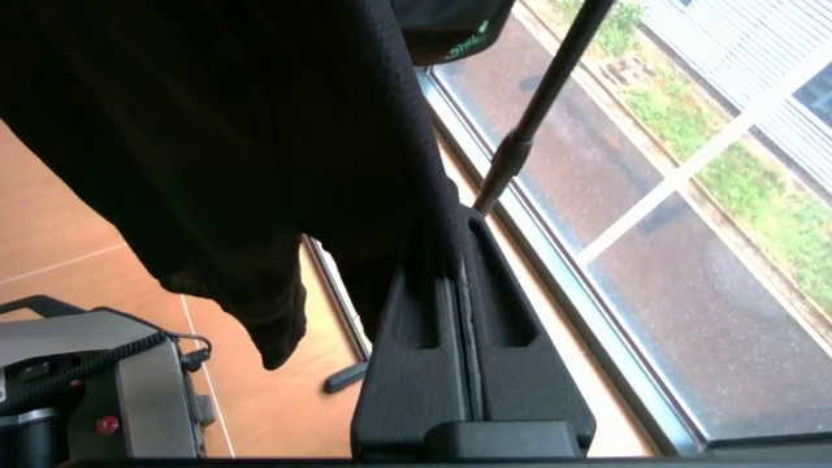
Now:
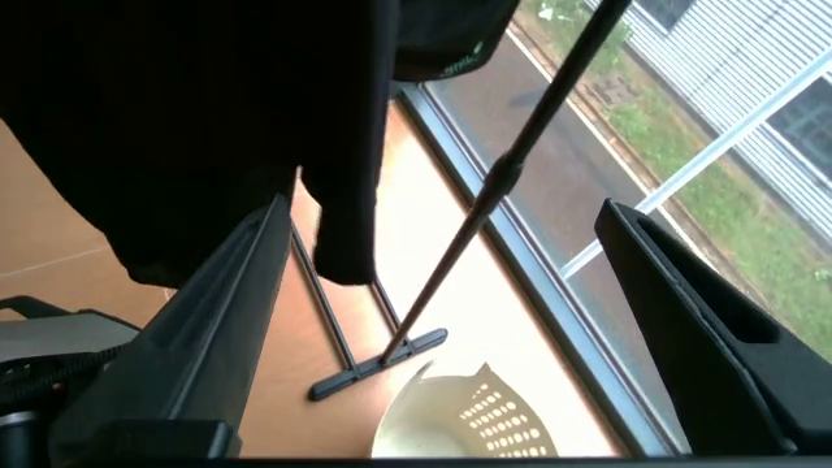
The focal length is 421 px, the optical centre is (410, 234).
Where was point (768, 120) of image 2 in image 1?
[794, 94]
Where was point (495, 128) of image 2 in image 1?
[506, 112]
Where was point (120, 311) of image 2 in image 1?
[135, 308]
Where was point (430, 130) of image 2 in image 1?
[439, 116]
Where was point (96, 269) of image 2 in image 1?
[111, 267]
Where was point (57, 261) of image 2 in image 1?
[73, 260]
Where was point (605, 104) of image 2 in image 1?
[620, 86]
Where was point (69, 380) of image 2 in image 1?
[86, 376]
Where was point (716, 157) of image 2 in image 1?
[738, 136]
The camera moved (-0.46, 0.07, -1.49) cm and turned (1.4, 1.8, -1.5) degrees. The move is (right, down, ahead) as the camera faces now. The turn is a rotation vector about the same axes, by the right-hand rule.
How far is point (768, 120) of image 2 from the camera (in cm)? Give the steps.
Match in image 1: (794, 94)
Lens distortion: too large to triangulate
Estimated depth ~ 75.8 cm
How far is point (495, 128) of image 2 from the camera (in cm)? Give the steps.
Match in image 1: (506, 112)
Lens distortion: small
Corrected for the turn = (506, 112) rotated by (-1.4, -1.8, 1.5) degrees = (495, 126)
Shift in y = 126 - 128 = -2 px, too small to triangulate
Estimated depth ~ 138.6 cm
